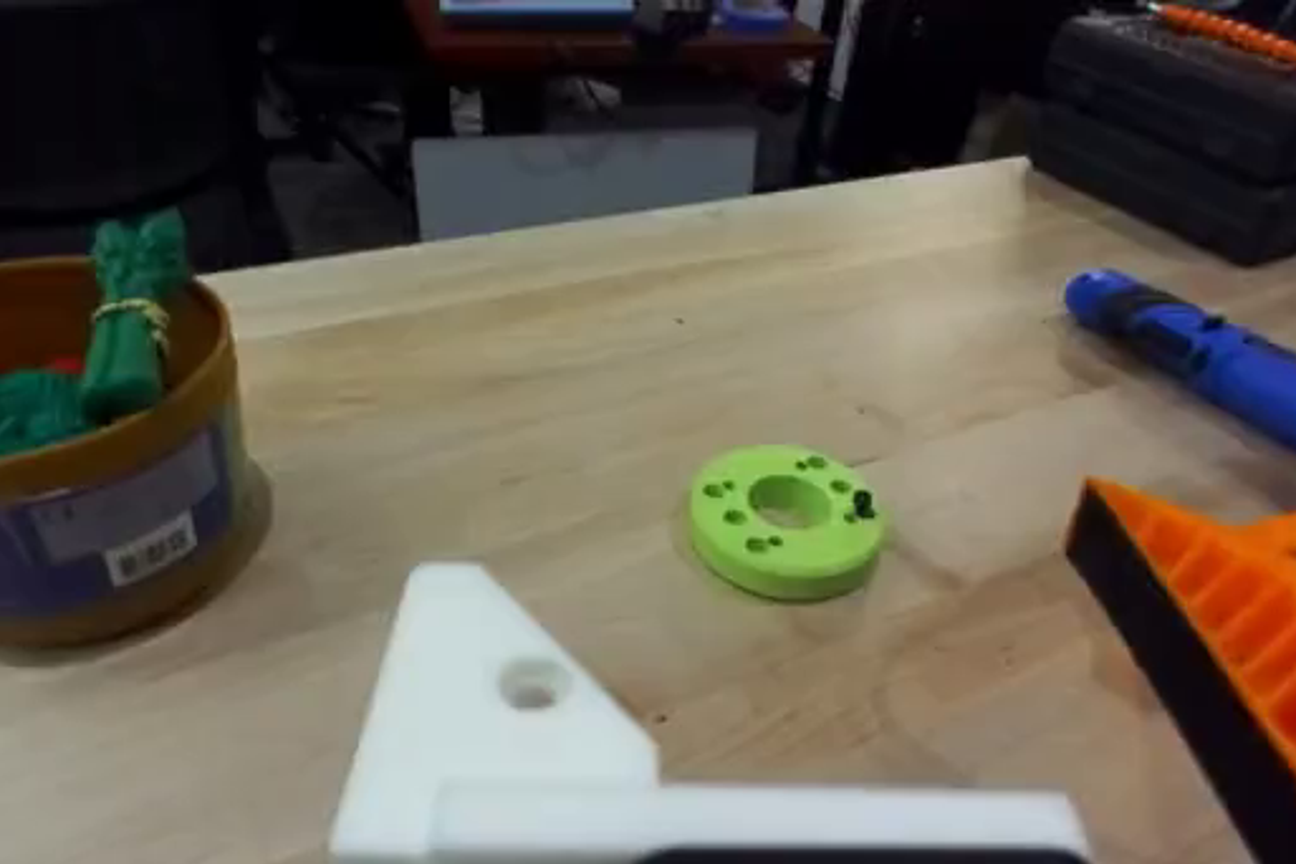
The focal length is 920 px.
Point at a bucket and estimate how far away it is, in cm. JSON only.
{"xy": [59, 493], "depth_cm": 29.8}
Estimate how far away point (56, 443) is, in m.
0.302
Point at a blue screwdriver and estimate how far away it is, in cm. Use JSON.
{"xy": [1244, 377], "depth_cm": 51.9}
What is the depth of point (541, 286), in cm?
60.1
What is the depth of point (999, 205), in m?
0.774
